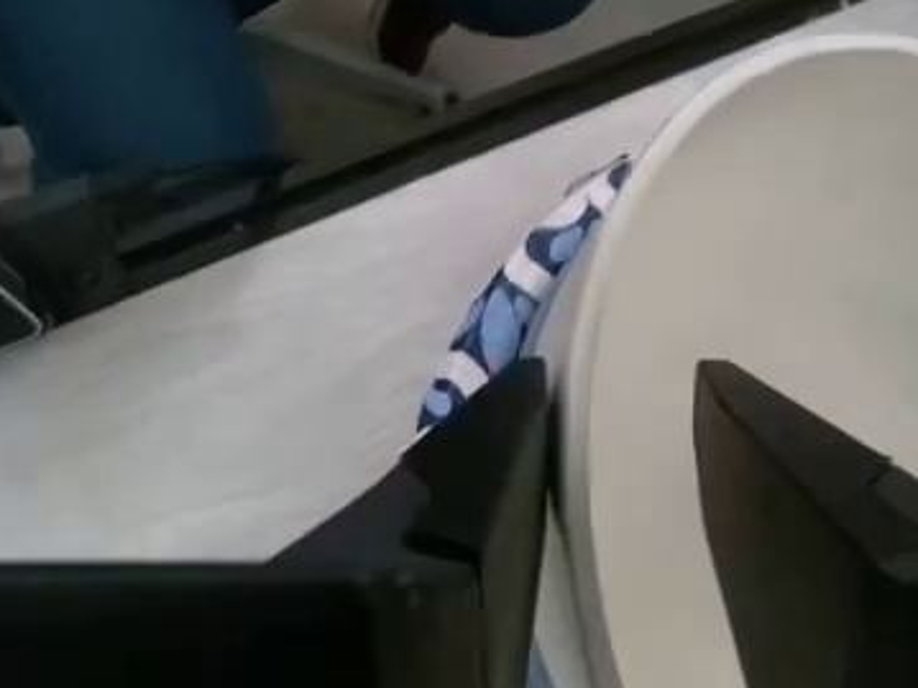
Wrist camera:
The distance separating the cream bowl at [914, 326] from the fingertips is 9 centimetres.
